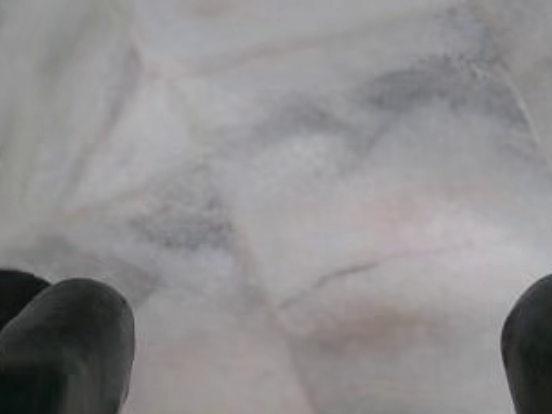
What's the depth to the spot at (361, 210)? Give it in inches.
25.3
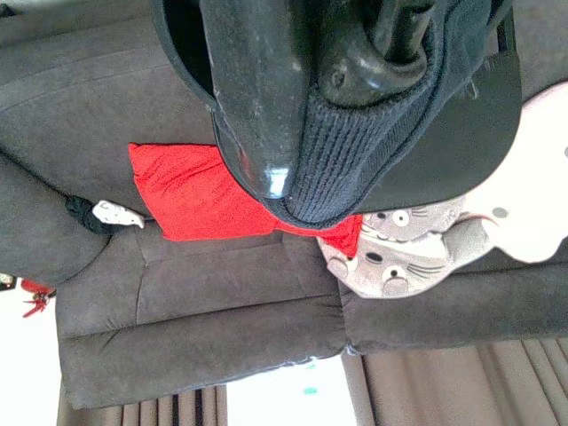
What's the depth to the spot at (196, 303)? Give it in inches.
42.1
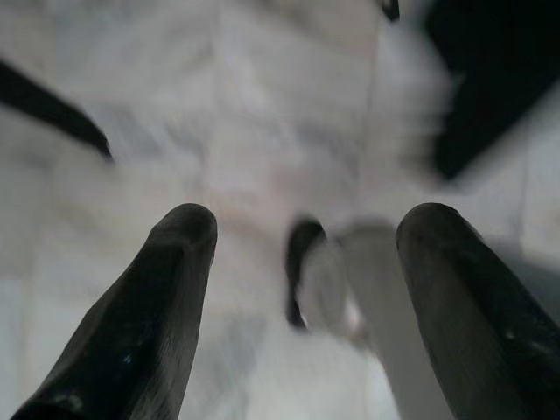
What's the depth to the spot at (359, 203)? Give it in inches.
24.3
